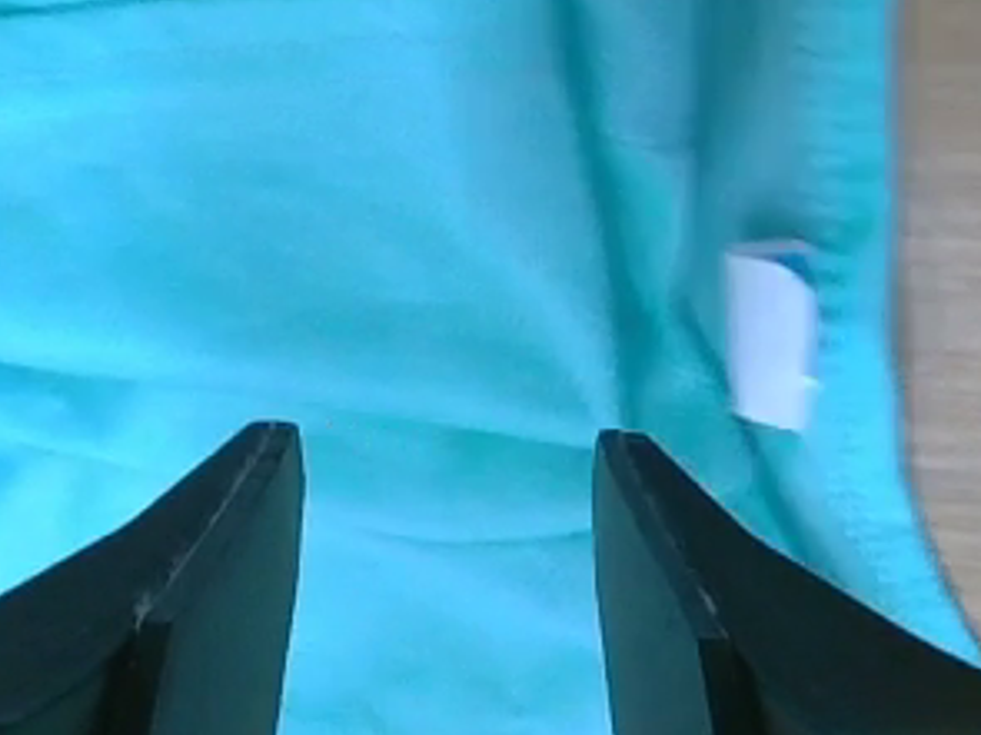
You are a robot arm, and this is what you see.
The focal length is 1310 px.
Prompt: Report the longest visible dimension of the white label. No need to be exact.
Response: About 3 cm

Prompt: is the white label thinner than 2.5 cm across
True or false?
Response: True

